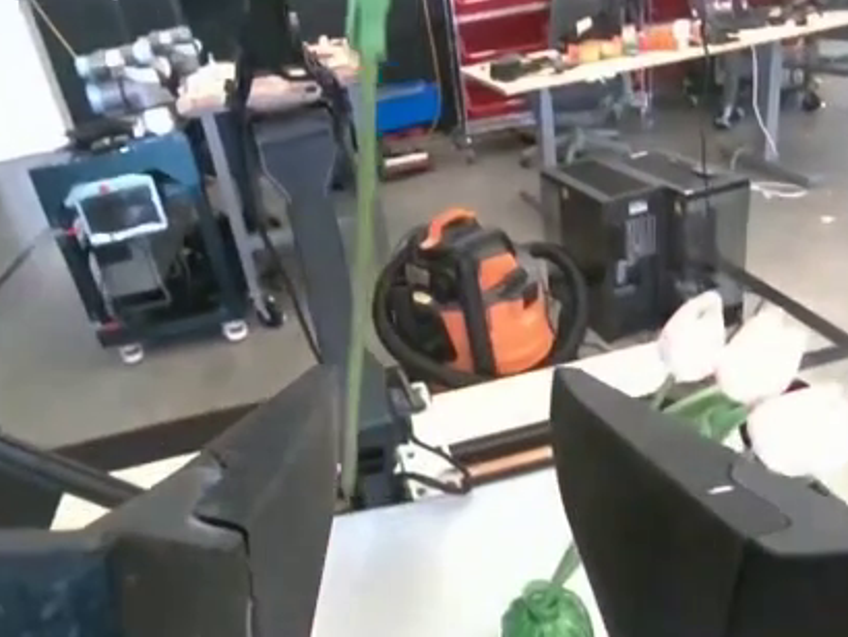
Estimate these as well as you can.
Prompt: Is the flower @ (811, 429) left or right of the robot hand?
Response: Confirmed: right.

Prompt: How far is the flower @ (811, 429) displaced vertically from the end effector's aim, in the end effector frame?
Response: You need 106 mm down.

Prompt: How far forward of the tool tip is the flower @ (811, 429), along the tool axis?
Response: Approx. 148 mm.

